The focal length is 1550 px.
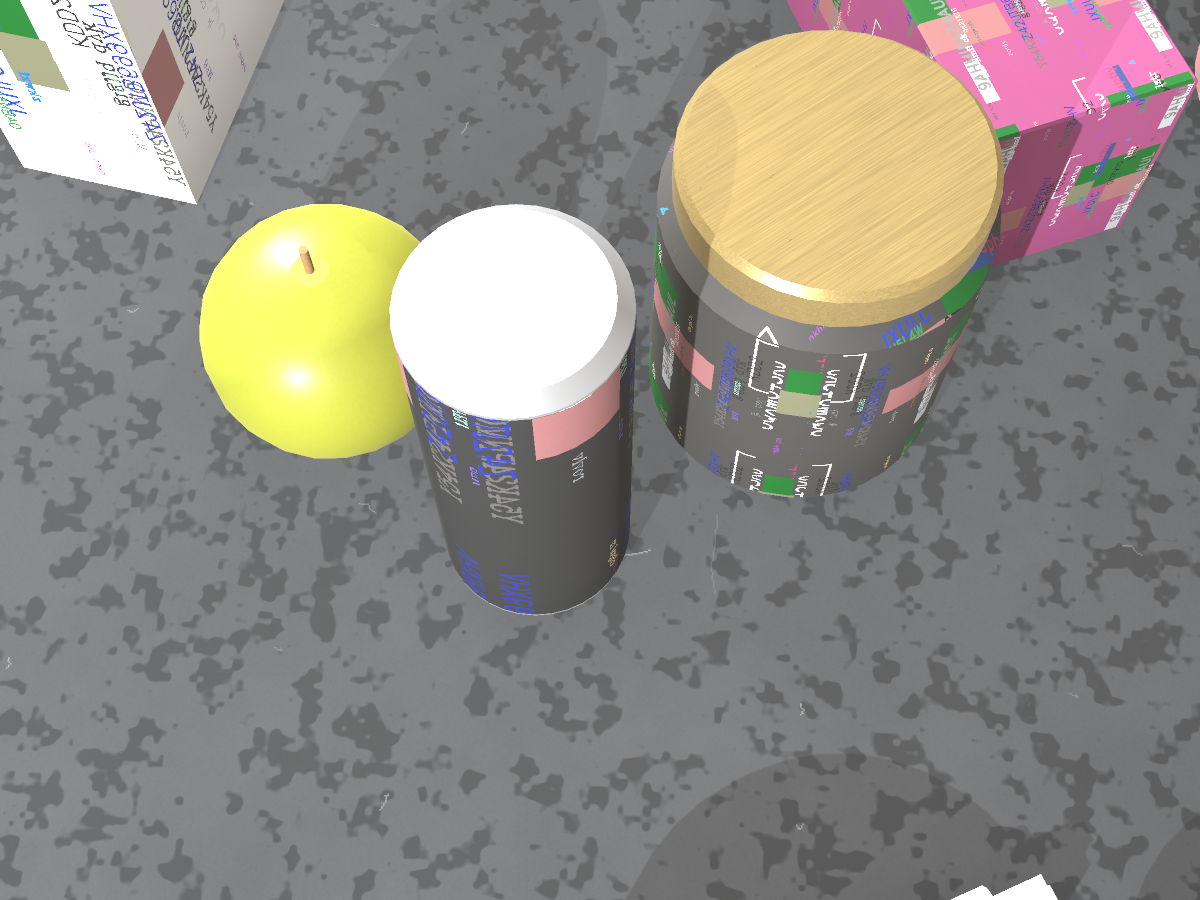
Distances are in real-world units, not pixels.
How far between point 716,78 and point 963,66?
0.089 meters

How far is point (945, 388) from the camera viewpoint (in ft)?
1.542

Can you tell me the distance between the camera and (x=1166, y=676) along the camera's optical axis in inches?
16.99

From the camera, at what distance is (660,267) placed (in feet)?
1.304

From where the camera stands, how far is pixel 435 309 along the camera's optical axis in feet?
1.077

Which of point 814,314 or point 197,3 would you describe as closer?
point 814,314

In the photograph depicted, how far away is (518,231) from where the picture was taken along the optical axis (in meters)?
0.336

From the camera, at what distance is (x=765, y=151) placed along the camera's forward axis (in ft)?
1.214

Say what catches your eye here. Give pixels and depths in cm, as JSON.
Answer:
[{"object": "jar", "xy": [818, 258], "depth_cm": 35.8}]

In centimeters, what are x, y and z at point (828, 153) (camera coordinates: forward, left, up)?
(37.0, -5.5, 7.1)

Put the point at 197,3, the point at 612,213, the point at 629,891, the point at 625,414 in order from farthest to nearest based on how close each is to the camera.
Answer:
1. the point at 612,213
2. the point at 197,3
3. the point at 629,891
4. the point at 625,414

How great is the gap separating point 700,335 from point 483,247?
0.077 metres

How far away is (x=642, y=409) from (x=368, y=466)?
0.274 ft

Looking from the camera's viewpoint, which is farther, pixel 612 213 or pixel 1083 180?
pixel 612 213

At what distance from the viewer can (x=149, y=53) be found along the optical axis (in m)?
0.442

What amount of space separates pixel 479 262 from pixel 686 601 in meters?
0.146

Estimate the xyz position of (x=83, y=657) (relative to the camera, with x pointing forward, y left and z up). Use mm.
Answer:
(436, 145, -58)

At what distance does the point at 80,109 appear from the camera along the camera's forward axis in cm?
46.4
